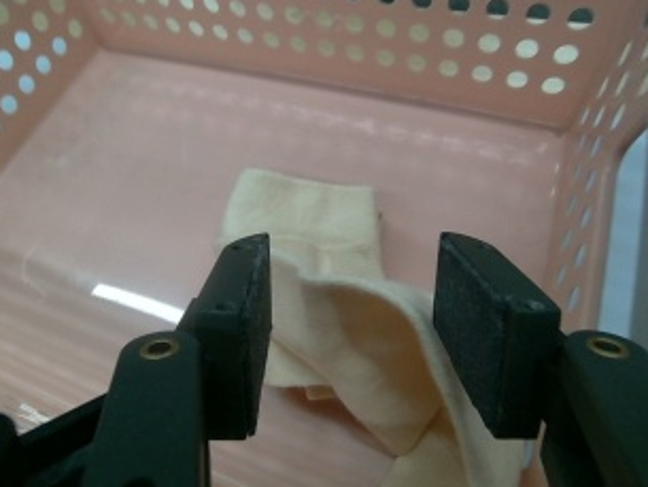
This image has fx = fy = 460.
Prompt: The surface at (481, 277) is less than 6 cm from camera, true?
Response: Nope

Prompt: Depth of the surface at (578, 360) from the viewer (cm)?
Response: It's roughly 6.6 cm from the lens.

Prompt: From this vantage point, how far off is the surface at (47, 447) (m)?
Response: Looks like 0.061 m.

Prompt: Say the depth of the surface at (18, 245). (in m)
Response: Close to 0.220 m.

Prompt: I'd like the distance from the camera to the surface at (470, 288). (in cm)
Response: It's 8.4 cm away.

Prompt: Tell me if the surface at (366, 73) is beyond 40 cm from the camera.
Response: Nope

